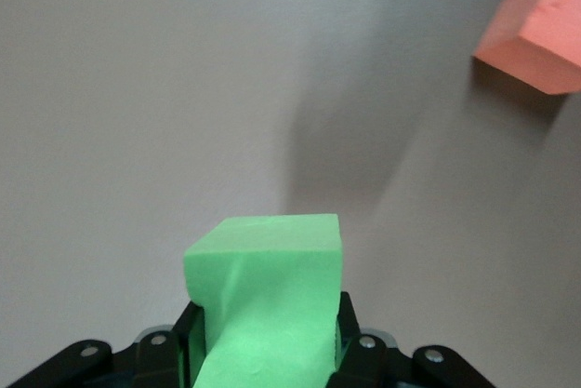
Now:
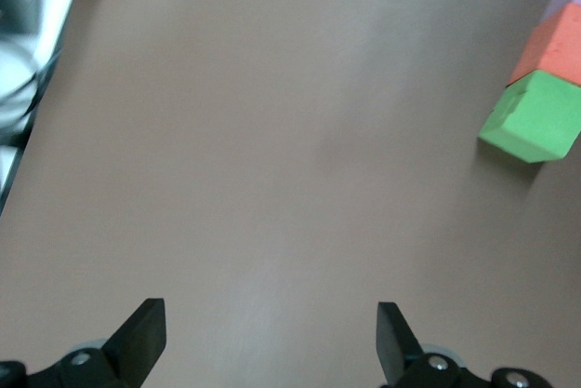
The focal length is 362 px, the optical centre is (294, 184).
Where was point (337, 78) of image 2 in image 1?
[222, 45]
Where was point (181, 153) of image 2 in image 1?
[3, 166]
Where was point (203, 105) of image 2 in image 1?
[23, 93]
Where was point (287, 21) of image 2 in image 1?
out of view
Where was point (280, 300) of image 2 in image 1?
hidden
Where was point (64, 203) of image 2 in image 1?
out of view
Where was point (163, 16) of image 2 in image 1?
out of view
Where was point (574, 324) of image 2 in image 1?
[555, 384]
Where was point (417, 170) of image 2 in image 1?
[347, 185]
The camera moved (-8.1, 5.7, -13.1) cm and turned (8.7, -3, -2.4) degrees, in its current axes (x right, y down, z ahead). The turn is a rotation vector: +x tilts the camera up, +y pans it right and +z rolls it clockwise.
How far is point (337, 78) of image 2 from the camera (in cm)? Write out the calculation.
Match in image 1: (222, 45)
Lens distortion: small
With the camera's turn undone = (222, 45) rotated by (-8.7, 3, 2.4) degrees = (249, 104)
Disparity in x = 249 - 337 = -88 px
Pixels from centre = 249 - 294 = -45 px
Depth = (focal length * move right - pixels from centre * move ahead) / disparity = (362 * (-8.1) - (-45) * (-13.1)) / (-88) = (-2932.2 - 589.5) / (-88) = -3521.7 / (-88) = 40.0 cm
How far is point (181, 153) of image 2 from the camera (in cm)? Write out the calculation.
Match in image 1: (3, 166)
Lens distortion: small
With the camera's turn undone = (3, 166) rotated by (-8.7, 3, 2.4) degrees = (32, 209)
Disparity in x = 32 - 181 = -149 px
Pixels from centre = 32 - 294 = -262 px
Depth = (focal length * move right - pixels from centre * move ahead) / disparity = (362 * (-8.1) - (-262) * (-13.1)) / (-149) = (-2932.2 - 3432.2) / (-149) = -6364.4 / (-149) = 42.7 cm
